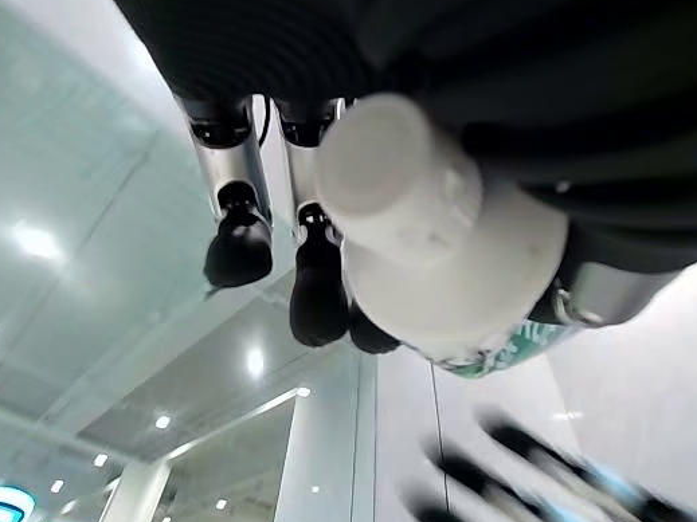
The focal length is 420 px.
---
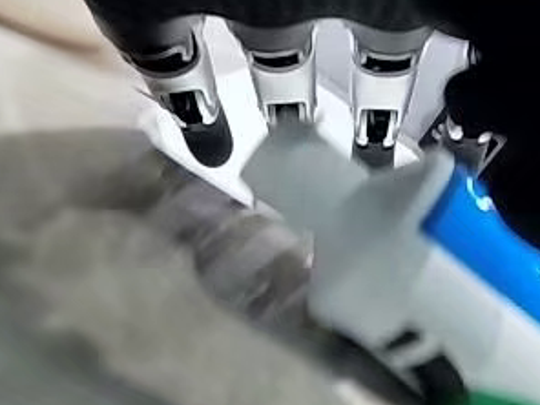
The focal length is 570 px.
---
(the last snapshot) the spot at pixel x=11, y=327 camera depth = 0.13 m
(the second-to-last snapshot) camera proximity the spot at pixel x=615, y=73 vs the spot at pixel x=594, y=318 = the spot at pixel x=615, y=73
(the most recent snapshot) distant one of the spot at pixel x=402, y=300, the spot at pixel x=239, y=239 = the spot at pixel x=239, y=239
